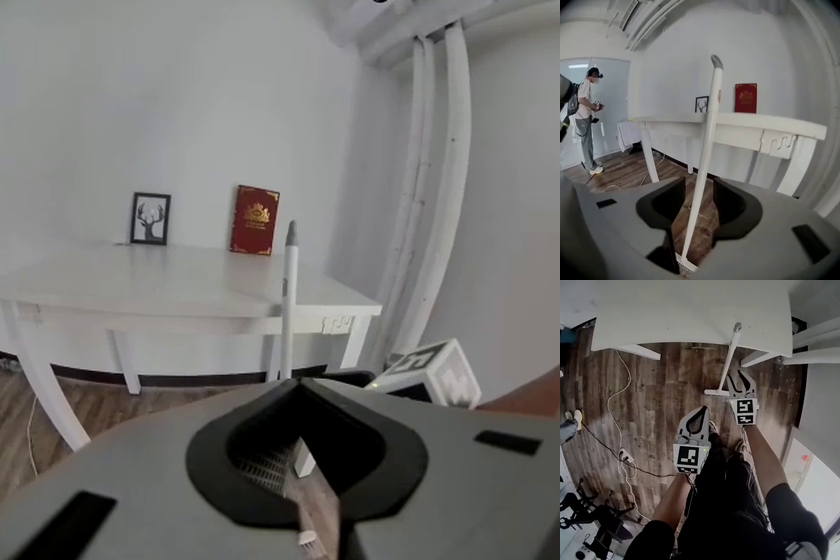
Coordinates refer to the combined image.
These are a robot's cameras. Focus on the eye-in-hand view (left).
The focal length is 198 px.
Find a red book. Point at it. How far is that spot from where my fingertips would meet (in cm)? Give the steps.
Where the fingertips would meet: pixel (307, 367), depth: about 11.0 cm
Red book: pixel (254, 221), depth: about 79.0 cm
Ahead = object depth - fingertip depth = 79.0 - 11.0 = 68.0 cm
Right of the fingertips: about -16.8 cm
Down from the fingertips: about -27.9 cm
Total distance = sqrt(ahead^2 + right^2 + down^2) = sqrt(68.0^2 + (-16.8)^2 + (-27.9)^2) = 75.4 cm
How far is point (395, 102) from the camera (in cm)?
89.1
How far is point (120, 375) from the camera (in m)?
0.74
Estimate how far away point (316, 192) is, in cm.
88.0
